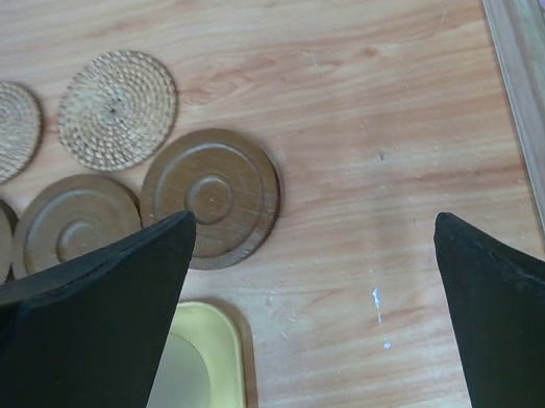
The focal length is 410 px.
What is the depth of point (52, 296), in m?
0.075
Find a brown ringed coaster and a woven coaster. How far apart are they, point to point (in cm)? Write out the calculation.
Brown ringed coaster: pixel (212, 173), depth ~ 31.6 cm
Woven coaster: pixel (117, 112), depth ~ 34.3 cm
Difference in the image plane ~ 10.3 cm
Depth difference = 34.3 - 31.6 = 2.7 cm
Total distance = sqrt(difference in the image plane**2 + depth difference**2) = sqrt(10.3**2 + 2.7**2) = 10.6 cm
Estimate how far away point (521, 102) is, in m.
0.286
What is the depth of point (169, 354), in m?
0.293
